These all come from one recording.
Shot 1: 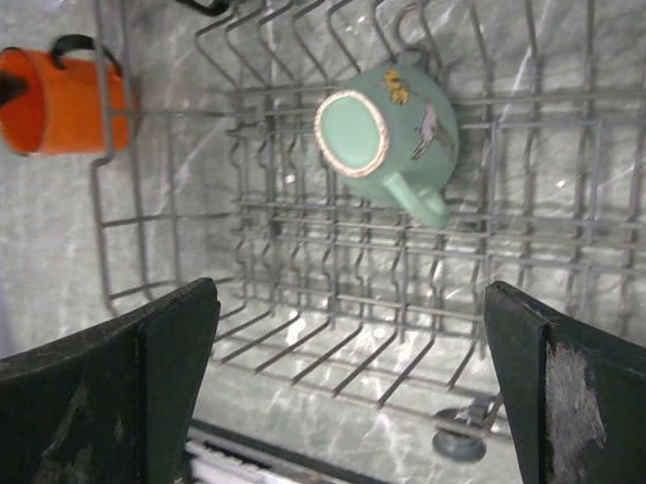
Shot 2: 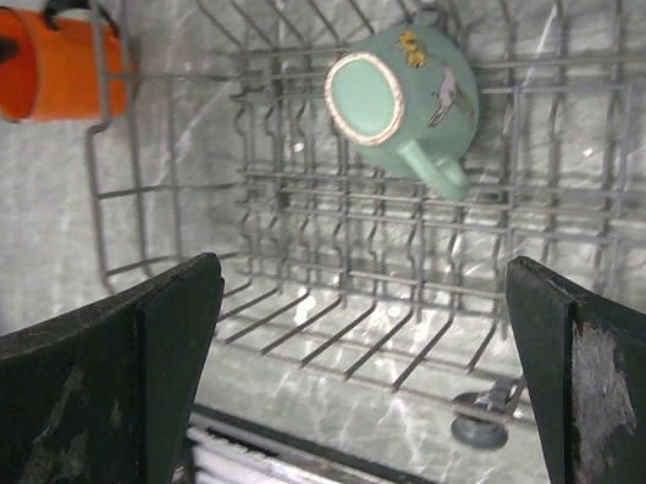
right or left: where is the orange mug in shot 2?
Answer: left
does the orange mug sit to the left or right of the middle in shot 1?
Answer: left
